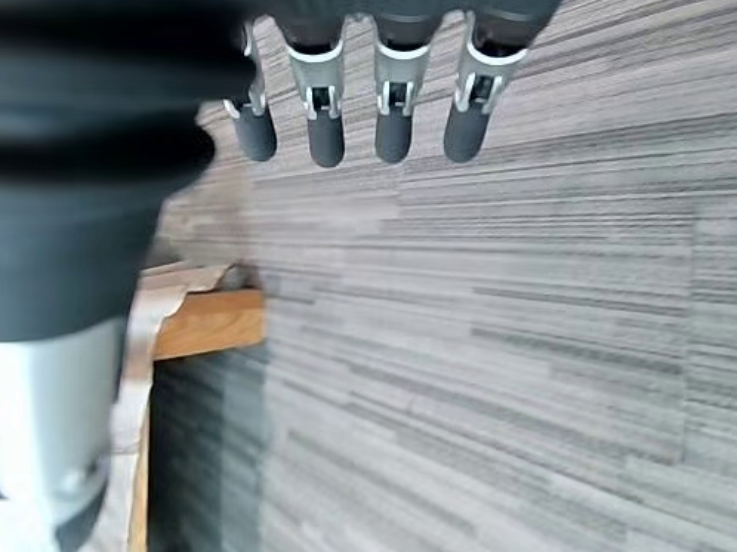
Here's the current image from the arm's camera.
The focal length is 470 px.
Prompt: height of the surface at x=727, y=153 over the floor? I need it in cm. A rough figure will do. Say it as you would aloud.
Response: zero centimetres

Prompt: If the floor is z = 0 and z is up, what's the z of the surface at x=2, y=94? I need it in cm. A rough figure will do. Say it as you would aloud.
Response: sixty-four centimetres

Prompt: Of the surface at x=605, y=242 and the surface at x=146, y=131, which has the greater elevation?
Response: the surface at x=146, y=131

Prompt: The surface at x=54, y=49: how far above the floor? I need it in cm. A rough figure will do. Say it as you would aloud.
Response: sixty-four centimetres

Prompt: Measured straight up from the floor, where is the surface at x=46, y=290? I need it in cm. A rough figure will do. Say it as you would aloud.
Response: sixty-three centimetres

